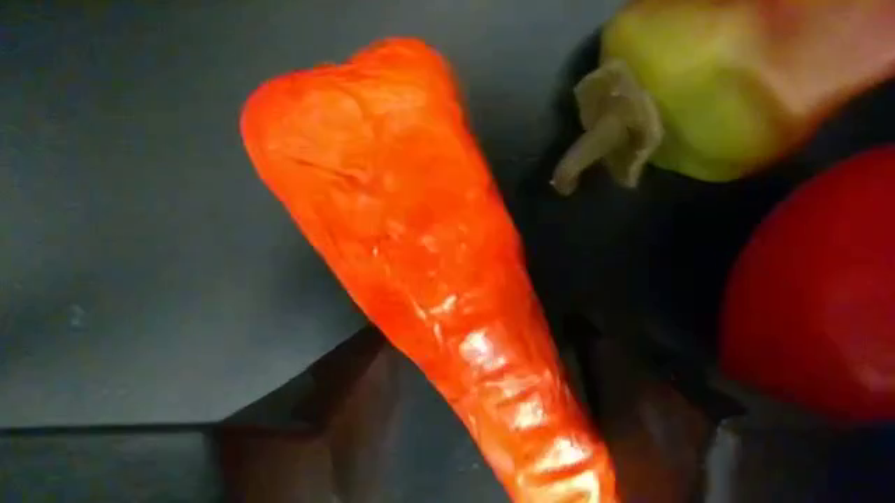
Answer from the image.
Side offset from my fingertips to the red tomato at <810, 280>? 49 mm to the right
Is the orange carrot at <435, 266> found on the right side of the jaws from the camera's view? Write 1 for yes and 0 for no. 0
